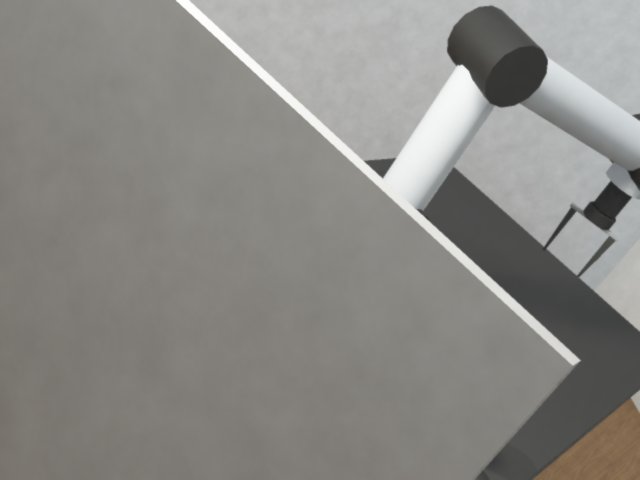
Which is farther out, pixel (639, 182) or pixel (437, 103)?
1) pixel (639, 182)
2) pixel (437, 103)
1
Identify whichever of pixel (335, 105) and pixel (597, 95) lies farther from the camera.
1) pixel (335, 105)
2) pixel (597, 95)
1
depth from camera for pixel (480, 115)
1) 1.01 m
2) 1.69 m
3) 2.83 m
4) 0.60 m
2
